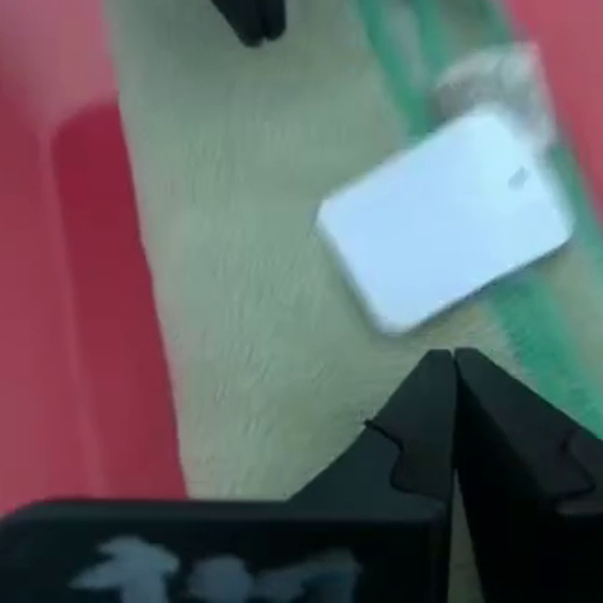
### Compute the depth of the white tag in camera coordinates. Report lengths in inches. Roughly is fine. Tell me briefly.
Somewhere near 5 inches.

